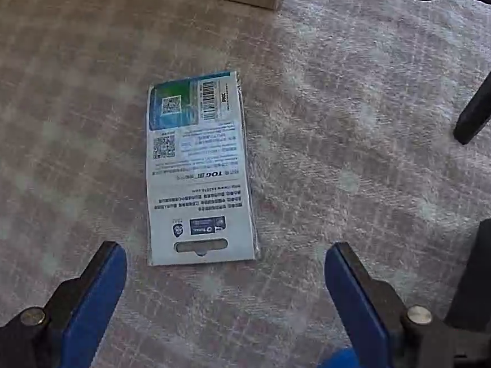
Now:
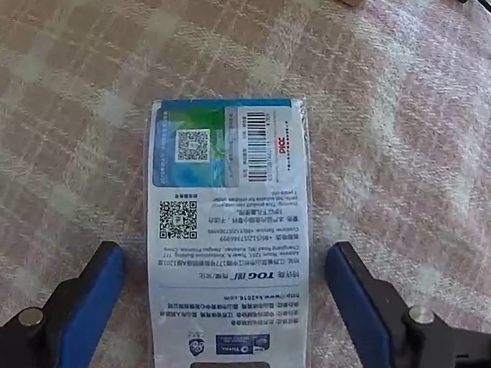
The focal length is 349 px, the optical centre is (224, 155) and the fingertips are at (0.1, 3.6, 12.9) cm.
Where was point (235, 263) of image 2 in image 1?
[198, 168]
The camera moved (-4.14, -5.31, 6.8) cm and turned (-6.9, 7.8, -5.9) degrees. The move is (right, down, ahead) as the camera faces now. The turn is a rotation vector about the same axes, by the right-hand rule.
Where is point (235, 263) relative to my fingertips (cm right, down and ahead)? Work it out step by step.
Same point in image 1: (198, 168)
Lens distortion: small
Corrected for the turn = (198, 168) rotated by (6.9, -7.8, 5.9) degrees = (150, 120)
Shift in y = 120 - 263 = -143 px
Pixels from centre = 120 - 155 = -35 px
Depth = (focal length × move down - pixels from centre × move ahead) / shift = (349 × (-5.31) - (-35) × 6.8) / (-143) = (-1853.19 - (-238)) / (-143) = -1615.19 / (-143) = 11.3 cm
Right of the camera = (x - centre x) × depth / focal length = (235 - 224) × 11.3 / 349 = 0.4 cm
Down from the camera = (y - centre y) × depth / focal length = (263 - 155) × 11.3 / 349 = 3.5 cm
Offset = (right, down, depth) - fingertips = (0.4, 3.5, 11.3) - (0.1, 3.6, 12.9) = (0.3, -0.1, -1.6) cm
If I closed now, would that point be between the fingertips? yes
